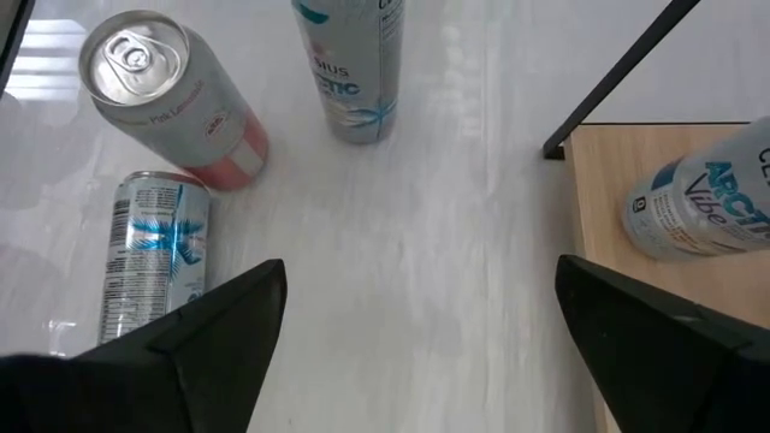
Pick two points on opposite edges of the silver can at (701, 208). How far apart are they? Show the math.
Real span ≈ 5.4 cm
Endpoints: (694, 153), (707, 256)
Span in pixels = √((707 - 694)² + (256 - 153)²) = 104 px
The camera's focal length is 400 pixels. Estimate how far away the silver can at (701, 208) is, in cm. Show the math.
Depth = focal length × real span / span in pixels = 400 × 5.4 / 104 = 20.8 cm
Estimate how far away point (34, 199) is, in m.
0.304
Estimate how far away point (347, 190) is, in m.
0.305
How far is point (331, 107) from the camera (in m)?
0.261
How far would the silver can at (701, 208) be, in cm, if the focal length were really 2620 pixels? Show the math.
Depth = focal length × real span / span in pixels = 2620 × 5.4 / 104 = 136.0 cm
